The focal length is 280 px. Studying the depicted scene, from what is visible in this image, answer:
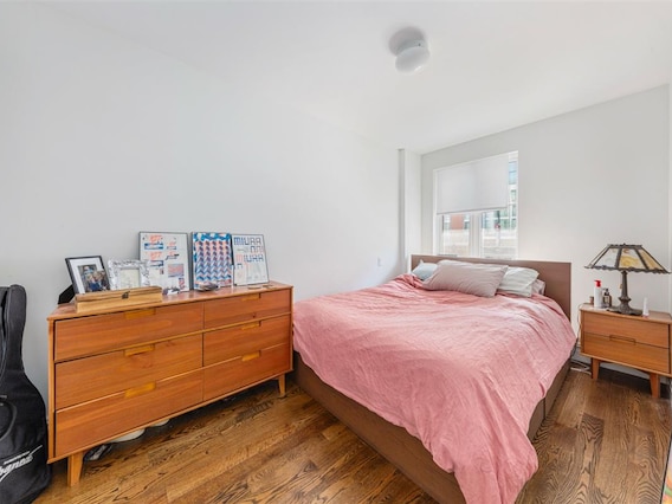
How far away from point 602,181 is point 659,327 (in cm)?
132

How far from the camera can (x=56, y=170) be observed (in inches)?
63.7

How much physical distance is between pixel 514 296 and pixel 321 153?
90.4 inches

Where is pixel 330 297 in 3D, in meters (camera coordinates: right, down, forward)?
(-0.05, 0.41, 2.49)

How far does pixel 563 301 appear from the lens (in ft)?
8.40

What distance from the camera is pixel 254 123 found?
2422 mm

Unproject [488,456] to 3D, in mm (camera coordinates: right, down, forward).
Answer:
(550, 737, 1003)

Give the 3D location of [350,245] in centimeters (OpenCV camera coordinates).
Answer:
(17, -8, 323)

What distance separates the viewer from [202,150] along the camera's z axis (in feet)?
7.03

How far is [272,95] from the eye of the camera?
2448 millimetres

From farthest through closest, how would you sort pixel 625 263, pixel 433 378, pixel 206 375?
pixel 625 263 > pixel 206 375 > pixel 433 378

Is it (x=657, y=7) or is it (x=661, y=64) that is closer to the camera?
(x=657, y=7)

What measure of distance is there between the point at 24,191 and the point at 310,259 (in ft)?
6.53

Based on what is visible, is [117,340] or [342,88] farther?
[342,88]

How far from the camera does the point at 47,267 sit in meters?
1.59

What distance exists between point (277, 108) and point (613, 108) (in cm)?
301

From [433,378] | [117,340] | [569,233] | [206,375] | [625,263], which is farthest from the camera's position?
[569,233]

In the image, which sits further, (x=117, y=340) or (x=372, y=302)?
(x=372, y=302)

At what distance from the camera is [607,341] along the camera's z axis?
220cm

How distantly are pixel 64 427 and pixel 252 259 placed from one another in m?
1.39

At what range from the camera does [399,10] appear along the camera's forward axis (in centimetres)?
157

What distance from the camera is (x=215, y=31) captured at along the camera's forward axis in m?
1.74

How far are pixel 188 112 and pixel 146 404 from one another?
1933 mm
